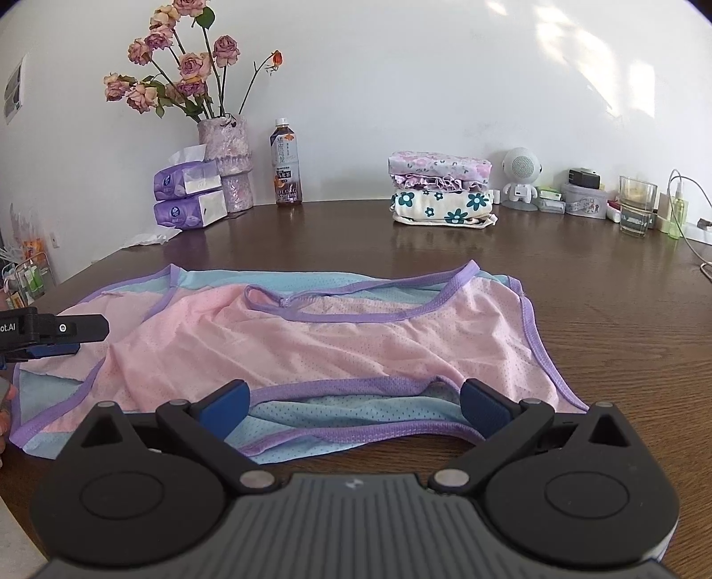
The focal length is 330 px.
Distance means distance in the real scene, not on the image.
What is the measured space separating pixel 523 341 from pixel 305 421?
16.0cm

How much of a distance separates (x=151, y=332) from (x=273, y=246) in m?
0.258

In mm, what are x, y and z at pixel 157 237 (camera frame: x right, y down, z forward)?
(-404, -130, 584)

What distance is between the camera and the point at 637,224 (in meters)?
0.462

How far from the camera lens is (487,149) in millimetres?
647

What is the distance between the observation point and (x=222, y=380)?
0.663 ft

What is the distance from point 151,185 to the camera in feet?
2.908

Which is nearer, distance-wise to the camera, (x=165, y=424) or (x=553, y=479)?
(x=553, y=479)

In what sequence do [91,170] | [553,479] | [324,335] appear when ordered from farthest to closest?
[91,170] → [324,335] → [553,479]

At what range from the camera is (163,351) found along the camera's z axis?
0.236m

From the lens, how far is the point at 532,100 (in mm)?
564

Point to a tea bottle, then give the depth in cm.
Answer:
(285, 167), 71.1 cm

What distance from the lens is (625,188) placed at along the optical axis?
461 millimetres

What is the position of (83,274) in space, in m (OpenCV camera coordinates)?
(-0.508, -0.051, 0.466)

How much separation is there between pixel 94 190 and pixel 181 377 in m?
1.281

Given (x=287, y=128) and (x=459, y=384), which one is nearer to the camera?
(x=459, y=384)

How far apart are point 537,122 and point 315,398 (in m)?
0.742

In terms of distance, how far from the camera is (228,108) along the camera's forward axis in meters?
0.692

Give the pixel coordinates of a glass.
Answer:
[636, 205]
